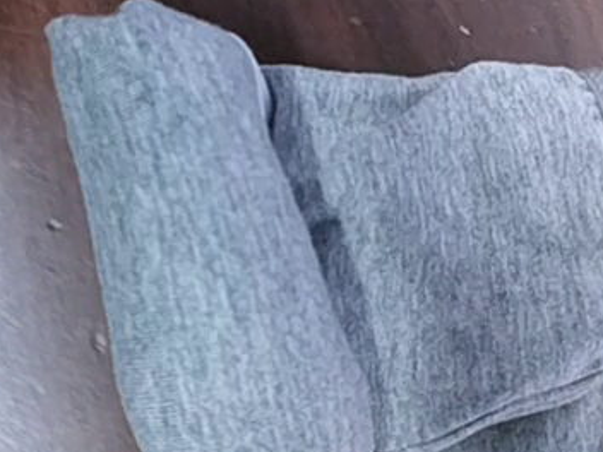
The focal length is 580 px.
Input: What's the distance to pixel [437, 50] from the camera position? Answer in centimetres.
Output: 13.0 centimetres
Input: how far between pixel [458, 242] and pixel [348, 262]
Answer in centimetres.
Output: 2.1 centimetres
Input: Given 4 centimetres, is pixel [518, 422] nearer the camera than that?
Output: no
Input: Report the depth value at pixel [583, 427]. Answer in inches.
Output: 4.1 inches
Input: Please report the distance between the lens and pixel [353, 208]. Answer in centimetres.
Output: 10.6 centimetres
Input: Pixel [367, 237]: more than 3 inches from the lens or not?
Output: yes
